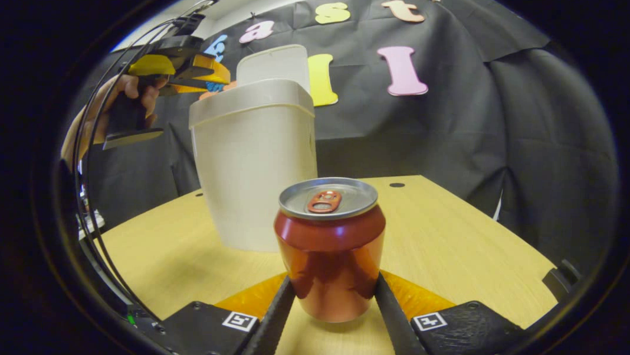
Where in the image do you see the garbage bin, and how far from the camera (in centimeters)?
(255, 166), 27.2 centimeters

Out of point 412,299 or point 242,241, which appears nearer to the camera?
point 412,299

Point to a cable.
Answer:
(89, 143)

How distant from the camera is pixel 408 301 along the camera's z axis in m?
0.075

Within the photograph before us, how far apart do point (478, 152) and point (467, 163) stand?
0.080 meters

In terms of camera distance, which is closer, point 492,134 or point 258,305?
point 258,305

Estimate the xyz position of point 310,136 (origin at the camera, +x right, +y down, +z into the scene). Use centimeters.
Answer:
(-1.0, -9.4, 37.1)

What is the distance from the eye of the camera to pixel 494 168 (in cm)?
52.6

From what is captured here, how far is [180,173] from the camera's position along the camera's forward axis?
1032 mm

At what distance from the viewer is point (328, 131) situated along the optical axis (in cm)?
76.2

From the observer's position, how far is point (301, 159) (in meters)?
0.297

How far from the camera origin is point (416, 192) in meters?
0.522

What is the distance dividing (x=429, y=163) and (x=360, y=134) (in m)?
0.318

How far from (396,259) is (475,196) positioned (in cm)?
68.1

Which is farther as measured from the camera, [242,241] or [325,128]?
[325,128]

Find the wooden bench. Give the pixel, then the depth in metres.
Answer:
(458,238), 0.240 metres

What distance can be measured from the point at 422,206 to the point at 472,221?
5.76 inches

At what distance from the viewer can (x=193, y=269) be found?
0.805ft

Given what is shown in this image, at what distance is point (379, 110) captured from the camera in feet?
2.222

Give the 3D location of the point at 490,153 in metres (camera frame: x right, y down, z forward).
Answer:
(0.722, -0.136, 0.525)
